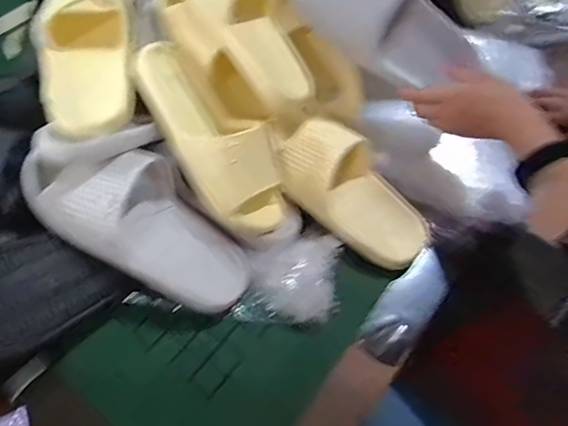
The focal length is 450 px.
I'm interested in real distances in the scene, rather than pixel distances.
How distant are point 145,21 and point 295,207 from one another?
308 millimetres

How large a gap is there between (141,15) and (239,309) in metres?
0.394

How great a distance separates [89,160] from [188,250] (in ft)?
0.545

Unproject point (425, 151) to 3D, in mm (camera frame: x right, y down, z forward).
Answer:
(195, -85, 646)

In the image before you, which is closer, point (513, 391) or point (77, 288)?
point (77, 288)

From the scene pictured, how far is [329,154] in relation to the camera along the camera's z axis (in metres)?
0.555

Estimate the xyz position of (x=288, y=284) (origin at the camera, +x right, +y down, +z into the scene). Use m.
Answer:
(0.005, 0.083, 0.529)

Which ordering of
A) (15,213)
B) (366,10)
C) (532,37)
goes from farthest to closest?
(532,37) > (366,10) > (15,213)

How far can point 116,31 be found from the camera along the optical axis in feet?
1.751

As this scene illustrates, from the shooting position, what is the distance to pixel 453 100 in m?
0.531

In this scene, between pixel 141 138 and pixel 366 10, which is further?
pixel 366 10

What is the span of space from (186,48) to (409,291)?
395 mm

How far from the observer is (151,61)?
510mm

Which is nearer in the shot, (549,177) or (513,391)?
(549,177)

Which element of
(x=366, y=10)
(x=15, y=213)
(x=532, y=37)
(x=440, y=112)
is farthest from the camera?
(x=532, y=37)

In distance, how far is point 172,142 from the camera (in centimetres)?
50.0

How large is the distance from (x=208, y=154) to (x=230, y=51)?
123 millimetres

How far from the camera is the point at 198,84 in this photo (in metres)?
0.550

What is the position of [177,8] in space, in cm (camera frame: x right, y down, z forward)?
(-12.6, -24.3, 53.1)

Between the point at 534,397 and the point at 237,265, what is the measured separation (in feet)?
1.263

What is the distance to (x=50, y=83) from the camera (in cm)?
48.0

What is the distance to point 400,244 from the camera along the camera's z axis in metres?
0.568

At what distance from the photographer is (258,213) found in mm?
562
